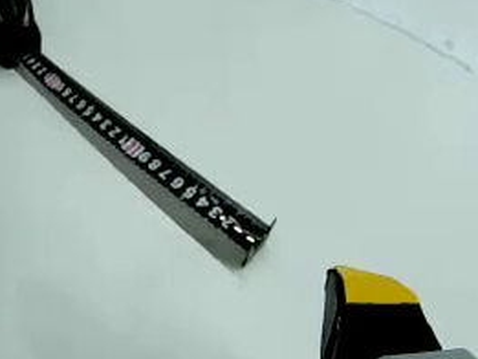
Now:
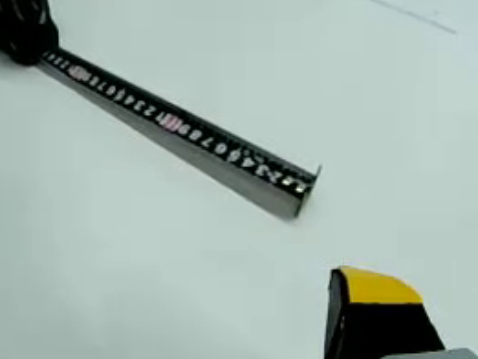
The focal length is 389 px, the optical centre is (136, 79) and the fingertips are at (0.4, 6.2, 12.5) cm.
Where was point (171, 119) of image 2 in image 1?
[133, 145]
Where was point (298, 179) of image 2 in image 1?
[250, 228]
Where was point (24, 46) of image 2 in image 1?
[3, 48]
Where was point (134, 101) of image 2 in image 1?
[101, 119]
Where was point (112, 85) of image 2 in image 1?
[83, 99]
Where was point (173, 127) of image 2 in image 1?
[133, 153]
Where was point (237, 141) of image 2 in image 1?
[194, 177]
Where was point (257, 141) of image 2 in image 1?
[214, 180]
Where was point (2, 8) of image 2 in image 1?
out of view
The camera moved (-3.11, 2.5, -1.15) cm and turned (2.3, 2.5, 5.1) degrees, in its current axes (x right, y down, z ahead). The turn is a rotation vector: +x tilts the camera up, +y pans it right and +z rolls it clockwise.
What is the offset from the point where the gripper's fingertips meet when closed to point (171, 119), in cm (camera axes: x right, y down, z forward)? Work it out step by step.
Match in image 1: (133, 145)
Lens distortion: small
Without the rotation = (133, 145) rotated by (-2.3, -2.5, -5.1) degrees = (123, 162)
Disparity in x = 123 - 171 = -48 px
Pixels from centre = 123 - 136 = -13 px
Depth = (focal length * move right - pixels from centre * move ahead) / disparity = (389 * (-3.11) - (-13) * (-1.15)) / (-48) = (-1209.79 - 14.95) / (-48) = -1224.74 / (-48) = 25.5 cm
Right of the camera = (x - centre x) * depth / focal length = (171 - 136) * 25.5 / 389 = 2.3 cm
Down from the camera = (y - centre y) * depth / focal length = (119 - 79) * 25.5 / 389 = 2.6 cm
From the fingertips = (right, down, depth) - fingertips = (2.3, 2.6, 25.5) - (0.4, 6.2, 12.5) = (1.9, -3.6, 13.0) cm
Between the fingers? no
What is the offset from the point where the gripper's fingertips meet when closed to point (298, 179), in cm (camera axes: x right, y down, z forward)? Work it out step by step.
Match in image 1: (250, 228)
Lens distortion: large, but it has little effect on this depth
Without the rotation = (250, 228) rotated by (-2.3, -2.5, -5.1) degrees = (247, 234)
Disparity in y = 234 - 179 = 55 px
Pixels from centre = 234 - 79 = 155 px
Depth = (focal length * move down - pixels from centre * move ahead) / disparity = (389 * 2.5 - 155 * (-1.15)) / 55 = (972.5 - (-178.25)) / 55 = 1150.75 / 55 = 20.9 cm
Right of the camera ≈ 9.5 cm
Down from the camera ≈ 5.9 cm
From the fingertips = (right, down, depth) - fingertips = (9.5, 5.9, 20.9) - (0.4, 6.2, 12.5) = (9.1, -0.3, 8.4) cm
Between the fingers? no
